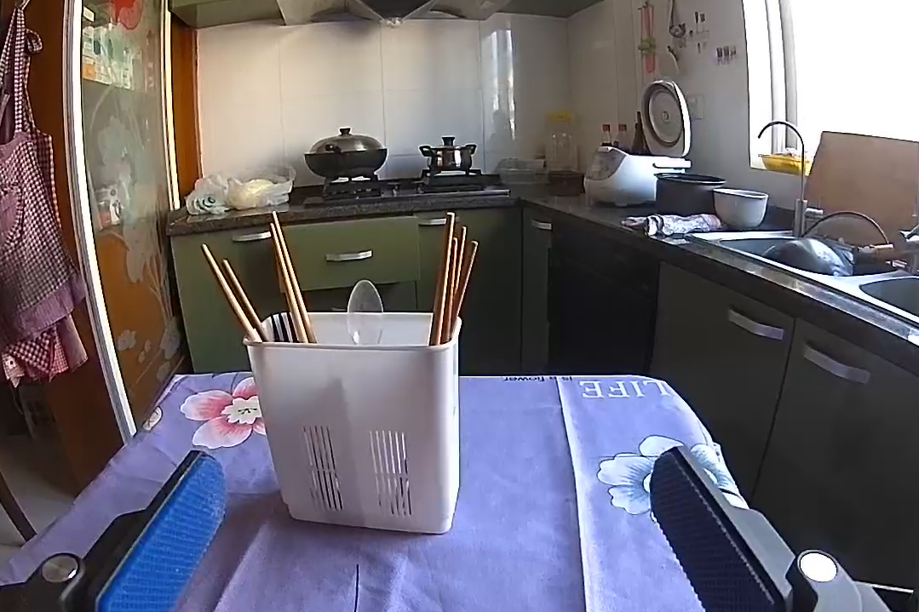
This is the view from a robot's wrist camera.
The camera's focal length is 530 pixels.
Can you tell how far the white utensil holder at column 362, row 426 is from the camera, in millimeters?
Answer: 340 mm
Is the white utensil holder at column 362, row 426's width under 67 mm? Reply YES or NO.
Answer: NO
